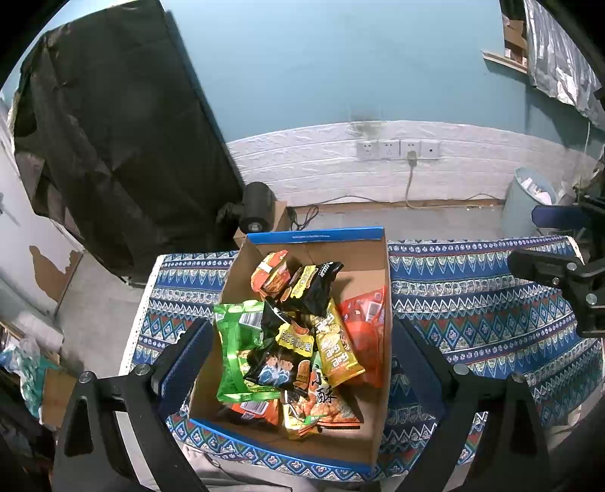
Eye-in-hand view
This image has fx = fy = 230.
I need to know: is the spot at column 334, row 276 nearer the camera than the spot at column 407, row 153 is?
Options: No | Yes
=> Yes
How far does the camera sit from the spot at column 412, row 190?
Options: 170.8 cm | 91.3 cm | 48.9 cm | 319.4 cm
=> 91.3 cm
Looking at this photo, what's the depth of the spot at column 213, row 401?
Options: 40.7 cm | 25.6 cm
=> 25.6 cm
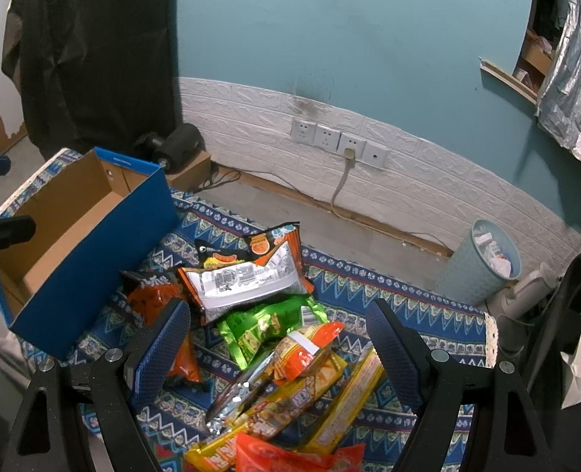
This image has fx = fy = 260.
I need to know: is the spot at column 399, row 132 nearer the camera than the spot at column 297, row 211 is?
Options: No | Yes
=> Yes
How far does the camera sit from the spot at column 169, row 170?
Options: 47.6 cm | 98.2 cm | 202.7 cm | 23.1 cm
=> 98.2 cm
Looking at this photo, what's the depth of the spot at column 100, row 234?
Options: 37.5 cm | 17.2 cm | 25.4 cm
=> 25.4 cm
